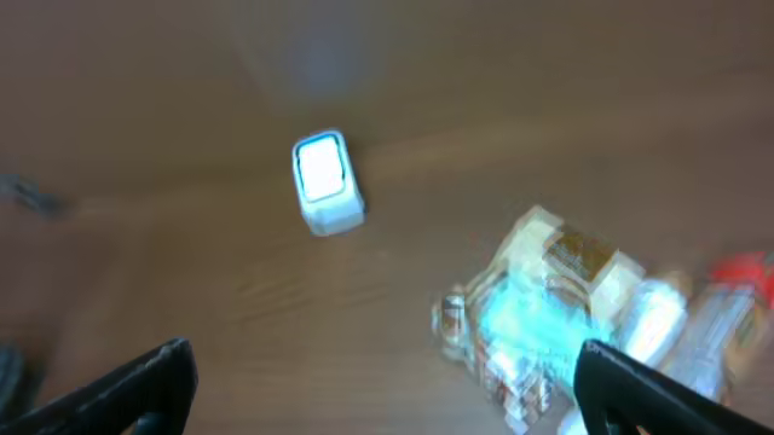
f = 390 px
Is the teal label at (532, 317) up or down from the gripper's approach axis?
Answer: Move down.
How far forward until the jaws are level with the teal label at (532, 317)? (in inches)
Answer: Estimated 10.8 inches.
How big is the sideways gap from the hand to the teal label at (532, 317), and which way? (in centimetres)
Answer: My estimate is 16.2 centimetres to the right.
